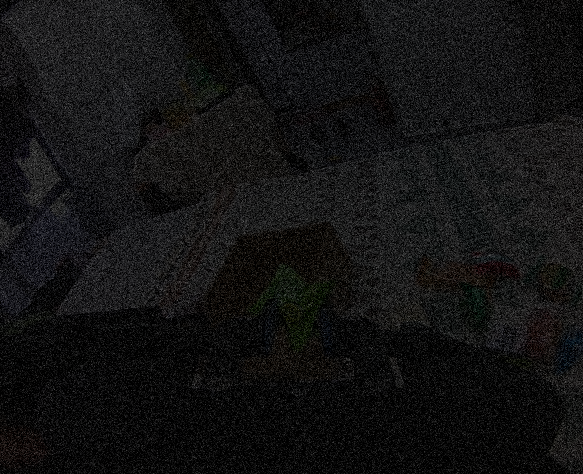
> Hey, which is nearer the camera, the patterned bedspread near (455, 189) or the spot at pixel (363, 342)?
The spot at pixel (363, 342)
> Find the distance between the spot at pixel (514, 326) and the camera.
Approx. 20.2 centimeters
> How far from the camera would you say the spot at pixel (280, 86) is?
Approx. 295.2 centimeters
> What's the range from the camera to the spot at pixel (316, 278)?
Approx. 27.6 centimeters
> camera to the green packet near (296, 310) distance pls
Approx. 13.0 centimeters
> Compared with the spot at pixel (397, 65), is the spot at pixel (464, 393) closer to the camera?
Yes
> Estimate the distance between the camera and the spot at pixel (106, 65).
Approx. 119.3 centimeters
